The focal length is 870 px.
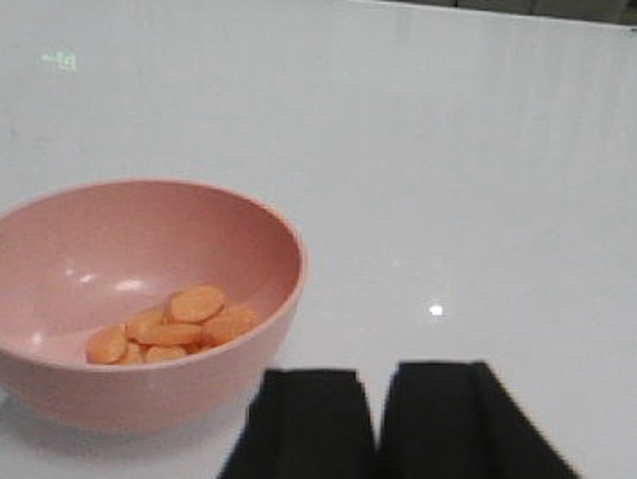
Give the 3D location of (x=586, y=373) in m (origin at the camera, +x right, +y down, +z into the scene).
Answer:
(0.122, 0.060, 0.398)

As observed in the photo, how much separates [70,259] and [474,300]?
196 millimetres

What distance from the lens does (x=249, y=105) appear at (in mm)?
639

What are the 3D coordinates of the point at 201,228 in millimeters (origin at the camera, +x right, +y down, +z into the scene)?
(-54, -5, 412)

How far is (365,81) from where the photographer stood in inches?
27.33

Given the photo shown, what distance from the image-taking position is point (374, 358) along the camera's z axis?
398mm

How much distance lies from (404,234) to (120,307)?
16.8 centimetres

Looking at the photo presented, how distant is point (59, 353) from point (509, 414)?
0.302 meters

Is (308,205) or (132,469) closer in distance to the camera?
(132,469)

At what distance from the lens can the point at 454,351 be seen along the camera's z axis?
40.7 cm

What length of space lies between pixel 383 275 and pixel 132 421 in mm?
176

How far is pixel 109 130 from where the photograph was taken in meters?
0.586

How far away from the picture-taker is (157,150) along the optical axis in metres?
0.568

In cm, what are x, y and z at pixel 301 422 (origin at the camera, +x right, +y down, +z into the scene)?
(-0.2, 2.2, 10.9)

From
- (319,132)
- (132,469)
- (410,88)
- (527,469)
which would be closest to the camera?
(527,469)

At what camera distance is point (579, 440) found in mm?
361

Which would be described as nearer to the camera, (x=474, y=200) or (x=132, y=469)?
(x=132, y=469)

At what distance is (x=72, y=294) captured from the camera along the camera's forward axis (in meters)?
0.395

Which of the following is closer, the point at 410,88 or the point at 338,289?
the point at 338,289

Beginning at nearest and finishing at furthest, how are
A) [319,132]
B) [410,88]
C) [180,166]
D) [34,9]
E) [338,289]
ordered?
[338,289]
[180,166]
[319,132]
[410,88]
[34,9]

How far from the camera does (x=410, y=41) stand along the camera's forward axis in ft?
2.564

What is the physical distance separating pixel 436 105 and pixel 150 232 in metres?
0.314
